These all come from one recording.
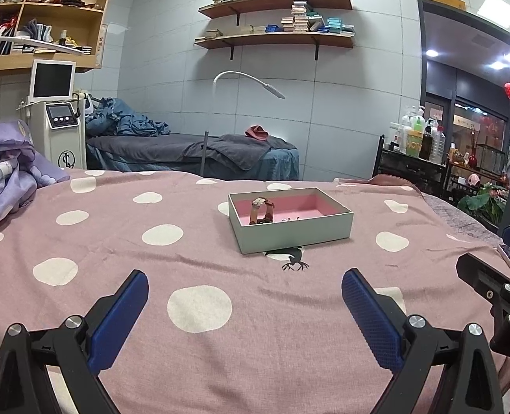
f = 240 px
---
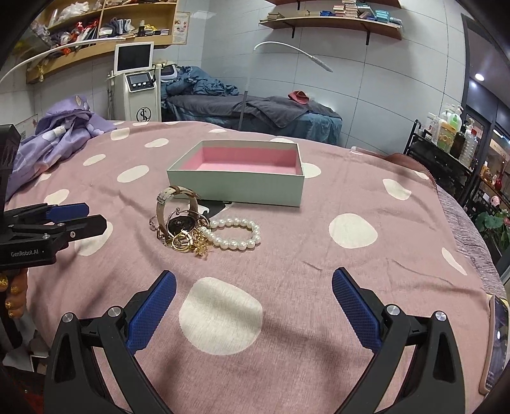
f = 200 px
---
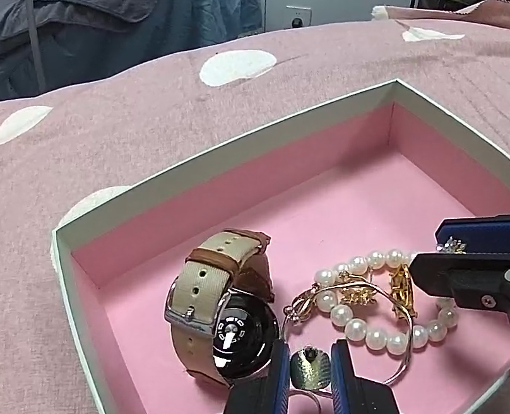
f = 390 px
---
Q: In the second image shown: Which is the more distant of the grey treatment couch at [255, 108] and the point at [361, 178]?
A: the grey treatment couch at [255, 108]
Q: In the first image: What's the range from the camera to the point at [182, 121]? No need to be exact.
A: 2026 mm
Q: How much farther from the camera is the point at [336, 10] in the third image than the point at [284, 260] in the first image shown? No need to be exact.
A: 830 mm
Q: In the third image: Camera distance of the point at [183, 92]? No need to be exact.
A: 306 mm
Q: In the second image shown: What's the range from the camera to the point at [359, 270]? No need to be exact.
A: 175 mm
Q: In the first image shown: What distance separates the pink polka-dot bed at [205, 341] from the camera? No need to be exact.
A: 196 mm
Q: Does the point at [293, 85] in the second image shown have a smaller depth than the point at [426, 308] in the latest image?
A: no
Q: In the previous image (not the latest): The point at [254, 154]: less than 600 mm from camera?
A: yes
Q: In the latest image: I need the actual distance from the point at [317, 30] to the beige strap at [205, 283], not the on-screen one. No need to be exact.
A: 347 mm
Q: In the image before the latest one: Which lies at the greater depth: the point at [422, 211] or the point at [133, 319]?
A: the point at [422, 211]
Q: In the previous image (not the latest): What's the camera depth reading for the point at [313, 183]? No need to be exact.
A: 331 mm
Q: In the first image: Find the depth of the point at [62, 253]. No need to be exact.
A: 269 mm
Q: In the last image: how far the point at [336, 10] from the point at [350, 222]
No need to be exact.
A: 1213 mm
